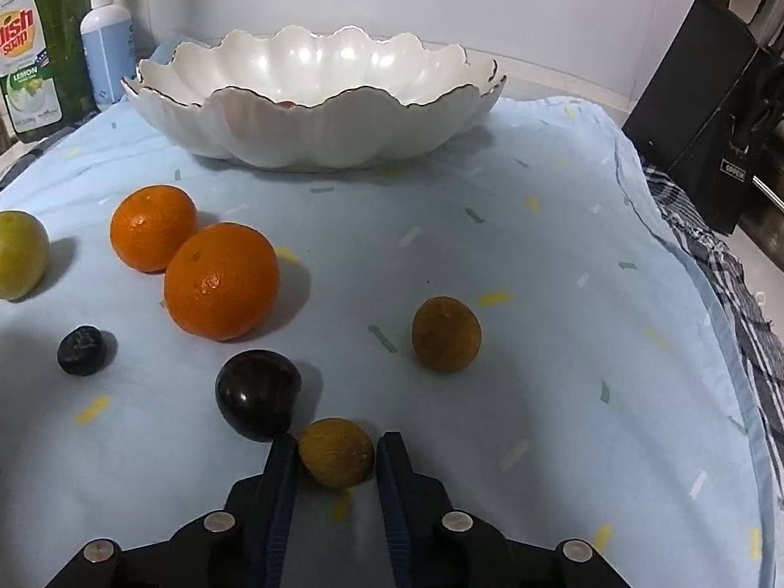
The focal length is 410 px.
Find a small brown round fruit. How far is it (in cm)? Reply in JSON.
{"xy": [446, 331], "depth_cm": 14.0}
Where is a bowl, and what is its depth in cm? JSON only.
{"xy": [343, 120], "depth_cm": 18.0}
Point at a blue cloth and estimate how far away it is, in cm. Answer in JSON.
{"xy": [603, 418], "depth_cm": 13.4}
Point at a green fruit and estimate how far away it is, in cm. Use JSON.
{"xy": [10, 242], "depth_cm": 15.0}
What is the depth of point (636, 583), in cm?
9.1
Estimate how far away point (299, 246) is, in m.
0.20
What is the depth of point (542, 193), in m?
0.24
